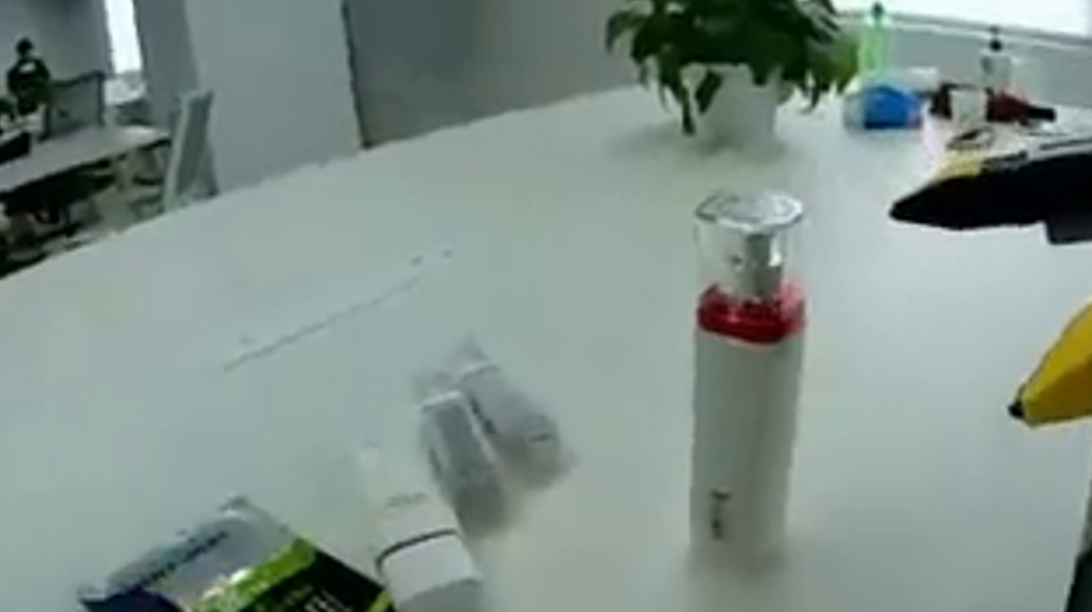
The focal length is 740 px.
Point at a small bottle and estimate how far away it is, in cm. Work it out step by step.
Pixel: (750, 312)
Endpoints: (697, 376), (799, 378)
Apparent span = sqrt((799 - 697)**2 + (378 - 376)**2) = 102 px
Physical span ~ 4.1 cm
Depth = focal length * physical span / apparent span = 740 * 4.1 / 102 = 29.7 cm
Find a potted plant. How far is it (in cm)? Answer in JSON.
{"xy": [743, 36], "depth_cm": 99.2}
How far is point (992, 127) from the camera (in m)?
1.158
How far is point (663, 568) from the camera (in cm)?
33.5
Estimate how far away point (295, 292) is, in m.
0.698
